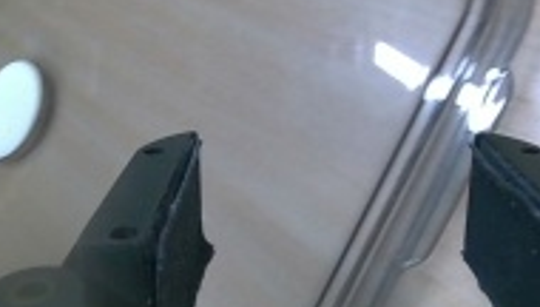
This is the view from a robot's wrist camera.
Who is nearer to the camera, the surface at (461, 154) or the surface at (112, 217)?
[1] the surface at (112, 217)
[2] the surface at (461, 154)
1
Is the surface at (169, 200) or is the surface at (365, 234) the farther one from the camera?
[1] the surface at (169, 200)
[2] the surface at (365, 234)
2
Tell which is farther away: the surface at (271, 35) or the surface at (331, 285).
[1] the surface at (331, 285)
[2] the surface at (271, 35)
2
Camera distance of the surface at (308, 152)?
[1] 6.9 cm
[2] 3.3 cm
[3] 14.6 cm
3
